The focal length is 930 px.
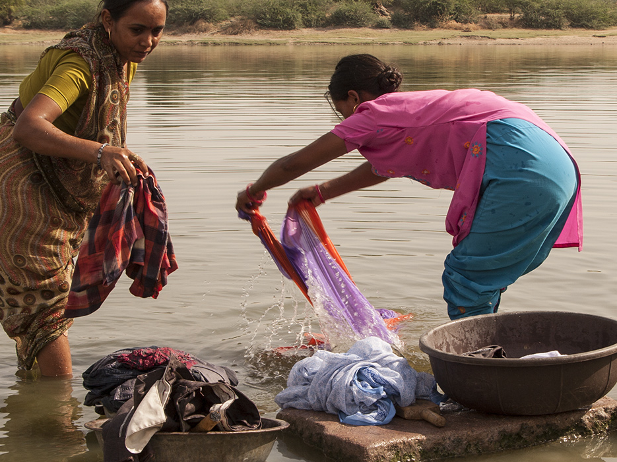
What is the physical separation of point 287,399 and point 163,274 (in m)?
0.94

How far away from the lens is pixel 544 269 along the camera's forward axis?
6.53 metres

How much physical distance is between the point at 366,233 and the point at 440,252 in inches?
34.9

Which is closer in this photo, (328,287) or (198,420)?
(198,420)

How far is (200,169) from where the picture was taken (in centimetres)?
1064

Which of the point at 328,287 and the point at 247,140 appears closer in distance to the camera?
the point at 328,287

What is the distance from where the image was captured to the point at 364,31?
49078 millimetres

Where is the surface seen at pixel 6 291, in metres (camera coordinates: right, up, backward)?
(-1.35, -0.27, -4.24)

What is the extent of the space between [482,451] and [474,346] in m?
0.57

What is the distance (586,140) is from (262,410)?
9025 mm

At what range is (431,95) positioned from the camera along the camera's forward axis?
409 centimetres

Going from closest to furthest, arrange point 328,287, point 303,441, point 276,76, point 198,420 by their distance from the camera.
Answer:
point 198,420 < point 303,441 < point 328,287 < point 276,76

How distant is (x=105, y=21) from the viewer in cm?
406

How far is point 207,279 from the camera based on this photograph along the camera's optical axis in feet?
21.4

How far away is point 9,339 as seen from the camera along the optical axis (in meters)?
5.35

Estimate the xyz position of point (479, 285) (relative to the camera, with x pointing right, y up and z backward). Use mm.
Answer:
(764, -245, -4110)

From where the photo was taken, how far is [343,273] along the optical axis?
16.0ft

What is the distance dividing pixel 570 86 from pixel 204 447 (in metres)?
18.0

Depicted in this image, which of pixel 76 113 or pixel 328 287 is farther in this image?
pixel 328 287

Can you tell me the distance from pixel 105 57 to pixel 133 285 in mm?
1081

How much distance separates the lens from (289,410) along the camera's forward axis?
3.96 m

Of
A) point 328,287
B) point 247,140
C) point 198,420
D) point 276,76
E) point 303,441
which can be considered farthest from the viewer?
point 276,76

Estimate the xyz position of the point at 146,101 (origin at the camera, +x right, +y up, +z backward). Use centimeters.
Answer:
(-306, 245, -1795)
